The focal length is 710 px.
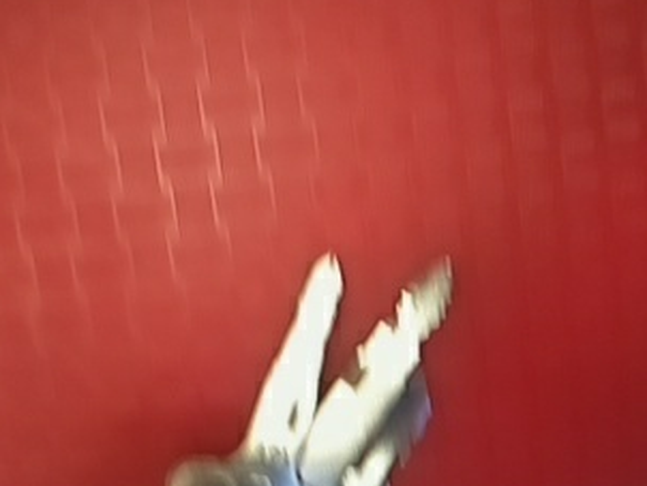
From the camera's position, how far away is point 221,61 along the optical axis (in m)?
0.130

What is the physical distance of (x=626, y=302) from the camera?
0.422 ft

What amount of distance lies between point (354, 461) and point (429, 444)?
0.014 metres

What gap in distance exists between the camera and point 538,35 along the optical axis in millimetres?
131

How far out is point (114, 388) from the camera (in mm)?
126

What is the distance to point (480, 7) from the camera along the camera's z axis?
0.430ft

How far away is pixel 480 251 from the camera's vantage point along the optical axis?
0.422 ft

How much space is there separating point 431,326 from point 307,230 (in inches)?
1.12

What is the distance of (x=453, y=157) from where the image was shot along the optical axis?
0.425 ft

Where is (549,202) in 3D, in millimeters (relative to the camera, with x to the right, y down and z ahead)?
(41, -8, 129)

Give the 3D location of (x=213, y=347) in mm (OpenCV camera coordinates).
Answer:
(-20, 19, 127)

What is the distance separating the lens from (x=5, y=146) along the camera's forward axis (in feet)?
0.417

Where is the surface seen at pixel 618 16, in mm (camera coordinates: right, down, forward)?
(54, -42, 131)

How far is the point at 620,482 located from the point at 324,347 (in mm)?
61

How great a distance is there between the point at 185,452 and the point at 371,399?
0.035 meters

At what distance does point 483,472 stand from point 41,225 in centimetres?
9.2

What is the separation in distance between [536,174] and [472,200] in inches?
0.50

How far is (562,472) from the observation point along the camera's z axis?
4.98 inches
